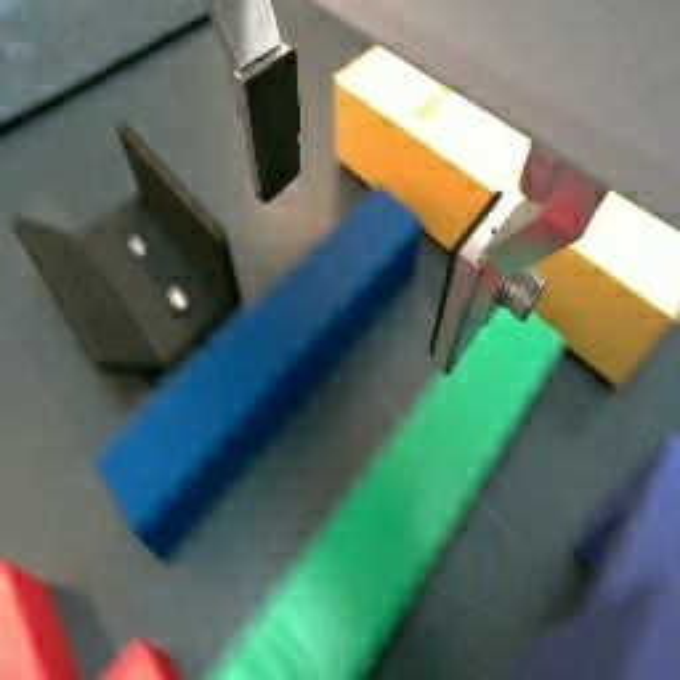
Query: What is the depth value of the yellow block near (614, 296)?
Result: 8.4 in
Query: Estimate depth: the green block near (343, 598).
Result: 6.4 in
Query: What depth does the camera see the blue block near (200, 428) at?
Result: 7.7 in
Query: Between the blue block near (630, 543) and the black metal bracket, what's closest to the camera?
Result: the blue block
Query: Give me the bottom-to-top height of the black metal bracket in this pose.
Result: 1.9 in
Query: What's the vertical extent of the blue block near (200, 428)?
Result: 1.5 in
